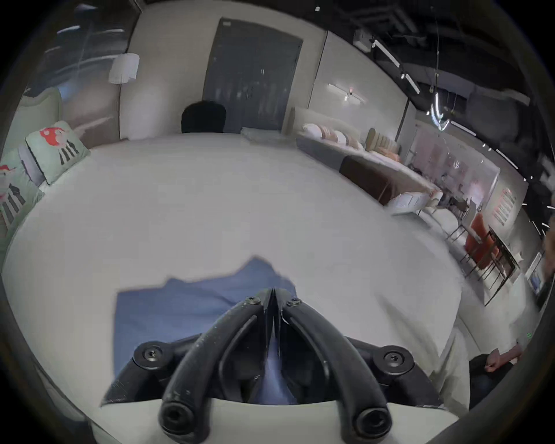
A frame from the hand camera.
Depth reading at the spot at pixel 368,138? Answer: It's 3.50 metres away.
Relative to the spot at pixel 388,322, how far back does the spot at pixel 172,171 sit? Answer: Something like 0.24 metres.
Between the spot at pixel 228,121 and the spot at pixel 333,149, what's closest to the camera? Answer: That's the spot at pixel 333,149.
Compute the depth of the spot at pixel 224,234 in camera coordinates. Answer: Approximately 0.27 metres.
